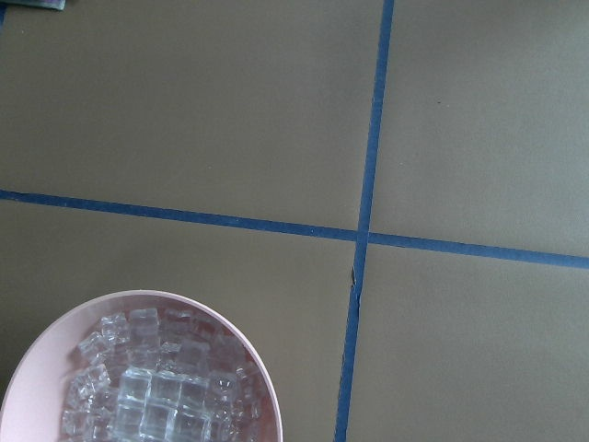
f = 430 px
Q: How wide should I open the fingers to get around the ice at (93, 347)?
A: The width across the ice at (93, 347) works out to 2.3 centimetres.
